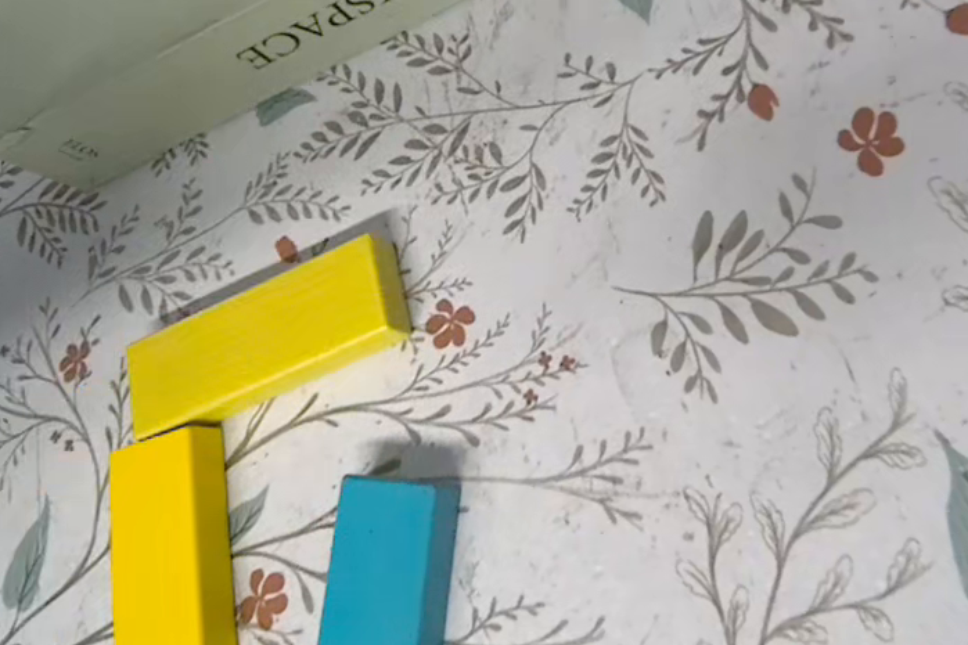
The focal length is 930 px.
What size is the yellow block seen at x=327, y=314 along its longest edge in mm?
=> 93
Set the gripper width for the yellow block seen at x=327, y=314: how wide is it in mm?
=> 31
